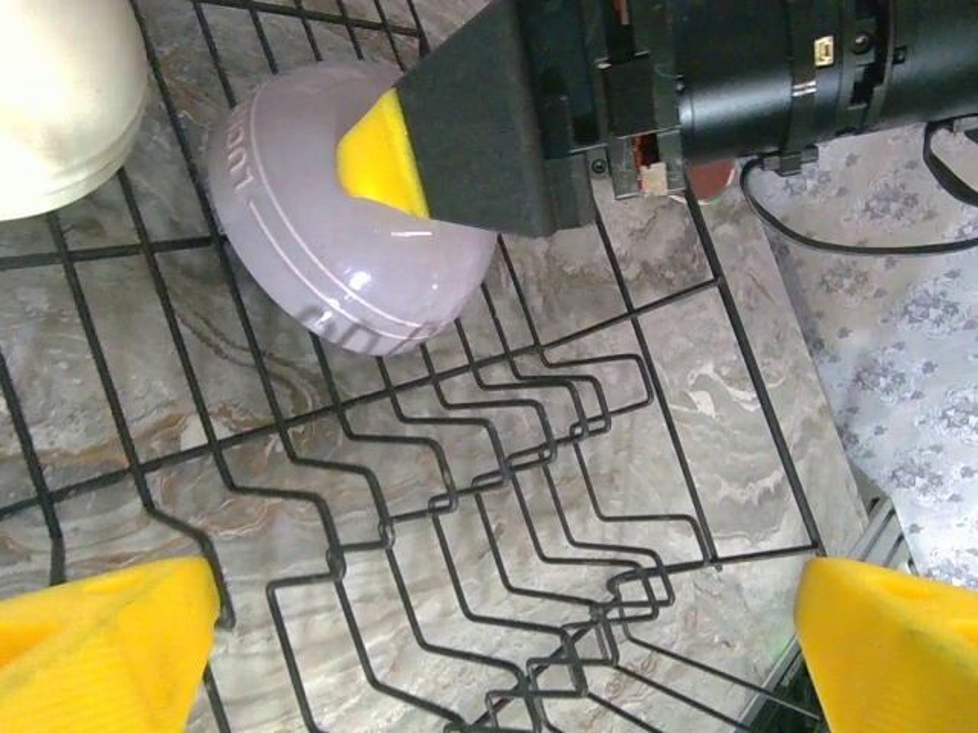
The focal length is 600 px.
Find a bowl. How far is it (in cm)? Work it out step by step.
Pixel: (375, 278)
Edge pixels: (267, 80), (423, 341)
Span in pixels = √((423 − 267)² + (341 − 80)²) = 304 px
Real span ≈ 10.5 cm
Depth = focal length × real span / span in pixels = 600 × 10.5 / 304 = 20.7 cm
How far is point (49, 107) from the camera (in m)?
0.166
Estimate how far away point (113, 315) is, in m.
0.224
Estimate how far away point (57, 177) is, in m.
0.182
